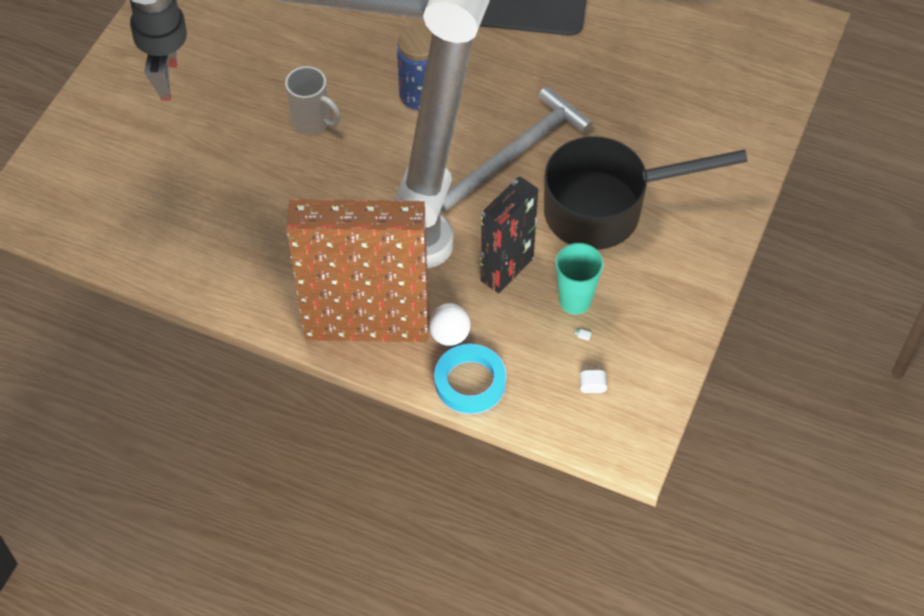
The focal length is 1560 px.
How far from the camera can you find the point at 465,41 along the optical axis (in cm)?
210.3

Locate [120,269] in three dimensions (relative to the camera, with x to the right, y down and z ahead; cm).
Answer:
(-56.8, -6.5, 260.0)

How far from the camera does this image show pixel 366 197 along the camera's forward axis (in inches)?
105.44

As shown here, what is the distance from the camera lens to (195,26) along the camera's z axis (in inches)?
113.64

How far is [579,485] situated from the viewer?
132.90 inches

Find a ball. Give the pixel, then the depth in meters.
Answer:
(449, 324), 2.470 meters

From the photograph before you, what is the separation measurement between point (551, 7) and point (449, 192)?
47.5cm

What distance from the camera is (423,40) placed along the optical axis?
2.67 m

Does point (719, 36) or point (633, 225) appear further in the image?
point (719, 36)

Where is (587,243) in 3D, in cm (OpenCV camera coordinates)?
(20.9, -10.8, 260.3)

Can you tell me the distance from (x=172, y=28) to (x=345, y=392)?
133.7cm

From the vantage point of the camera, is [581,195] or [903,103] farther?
[903,103]

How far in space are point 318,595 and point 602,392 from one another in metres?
1.04

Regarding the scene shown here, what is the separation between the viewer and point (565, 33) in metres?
2.87

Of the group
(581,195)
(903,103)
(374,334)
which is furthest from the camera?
(903,103)

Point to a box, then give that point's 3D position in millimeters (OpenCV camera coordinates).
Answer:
[360,269], at (-153, -59, 2346)

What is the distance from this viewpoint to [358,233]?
7.436 ft

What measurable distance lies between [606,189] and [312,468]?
1071 mm

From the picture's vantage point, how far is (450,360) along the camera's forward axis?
2479mm
